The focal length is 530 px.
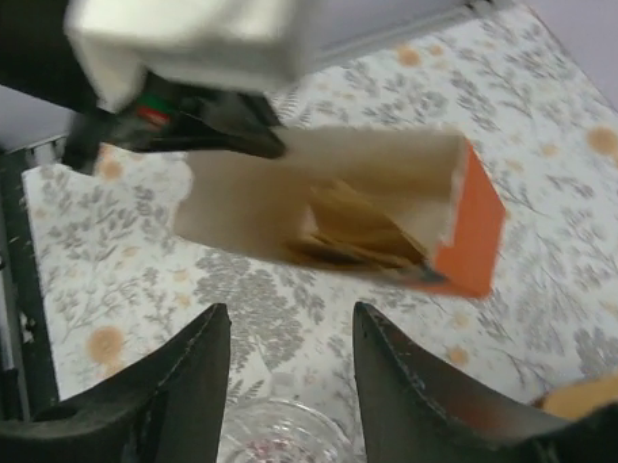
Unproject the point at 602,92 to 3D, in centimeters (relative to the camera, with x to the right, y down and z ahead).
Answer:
(36.0, -17.0, 66.3)

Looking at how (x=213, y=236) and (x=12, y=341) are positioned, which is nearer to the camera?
(x=213, y=236)

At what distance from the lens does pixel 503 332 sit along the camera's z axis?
530mm

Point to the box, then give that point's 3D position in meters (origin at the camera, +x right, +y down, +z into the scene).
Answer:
[330, 203], at (0.011, -0.014, 0.278)

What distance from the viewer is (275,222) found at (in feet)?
0.96

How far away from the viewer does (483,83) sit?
68.0 cm

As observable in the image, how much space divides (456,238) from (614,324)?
0.40 m

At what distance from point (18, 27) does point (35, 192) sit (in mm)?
537

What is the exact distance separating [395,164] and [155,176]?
1.494 ft

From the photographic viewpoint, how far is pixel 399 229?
23.8cm

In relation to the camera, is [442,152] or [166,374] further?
[442,152]

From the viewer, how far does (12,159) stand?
0.68 meters

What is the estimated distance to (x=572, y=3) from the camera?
65.9 centimetres

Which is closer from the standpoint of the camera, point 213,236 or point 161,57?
point 161,57

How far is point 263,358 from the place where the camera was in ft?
1.73

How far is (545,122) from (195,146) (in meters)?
0.53

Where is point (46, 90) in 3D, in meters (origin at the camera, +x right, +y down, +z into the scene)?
(-0.087, -0.047, 0.175)

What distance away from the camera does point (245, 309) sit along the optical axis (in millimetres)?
554
